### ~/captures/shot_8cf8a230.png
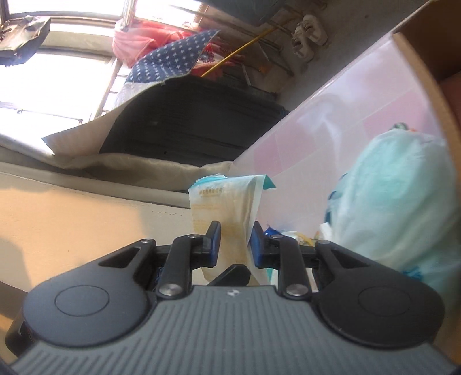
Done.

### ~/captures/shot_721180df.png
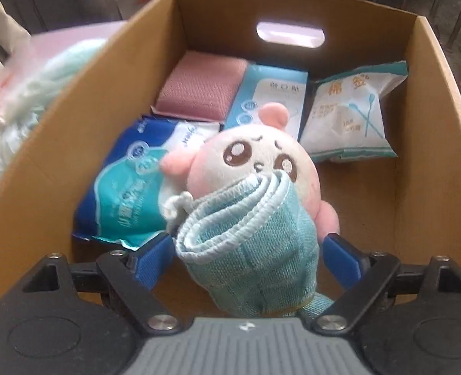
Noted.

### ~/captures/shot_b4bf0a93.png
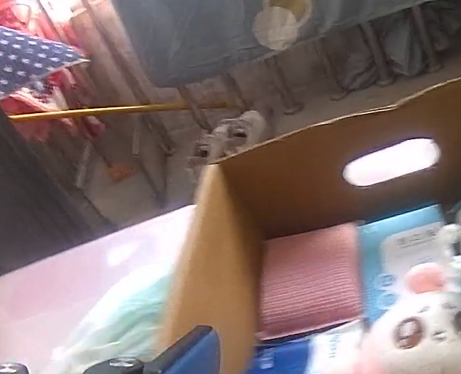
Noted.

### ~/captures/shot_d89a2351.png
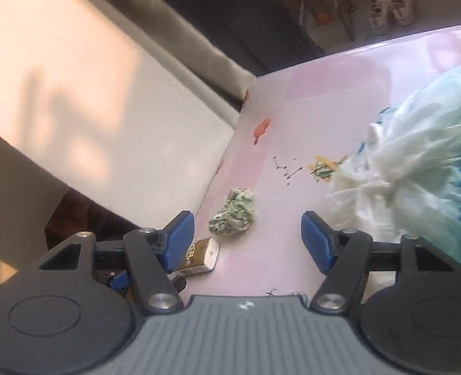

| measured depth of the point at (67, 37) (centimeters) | 39.6 |
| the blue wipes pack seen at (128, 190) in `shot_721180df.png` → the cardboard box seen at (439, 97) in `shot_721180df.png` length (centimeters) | 25.2 |
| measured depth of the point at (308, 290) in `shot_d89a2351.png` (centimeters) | 32.5 |
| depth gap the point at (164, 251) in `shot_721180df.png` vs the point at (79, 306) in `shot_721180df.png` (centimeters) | 5.5 |
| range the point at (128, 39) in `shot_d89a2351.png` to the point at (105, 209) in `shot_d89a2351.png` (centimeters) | 31.9 |
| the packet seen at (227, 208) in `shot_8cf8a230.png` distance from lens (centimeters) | 13.4 |
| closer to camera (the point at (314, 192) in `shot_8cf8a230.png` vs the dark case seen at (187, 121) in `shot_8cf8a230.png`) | point at (314, 192) in `shot_8cf8a230.png` |
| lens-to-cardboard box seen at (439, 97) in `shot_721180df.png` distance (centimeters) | 16.5 |
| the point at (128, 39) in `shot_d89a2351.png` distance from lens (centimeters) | 46.7 |
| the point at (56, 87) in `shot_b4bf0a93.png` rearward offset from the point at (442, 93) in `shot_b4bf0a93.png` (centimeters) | 128.5 |
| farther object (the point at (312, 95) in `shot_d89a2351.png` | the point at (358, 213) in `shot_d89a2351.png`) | point at (312, 95) in `shot_d89a2351.png` |
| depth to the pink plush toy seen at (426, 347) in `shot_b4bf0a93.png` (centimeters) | 25.8 |
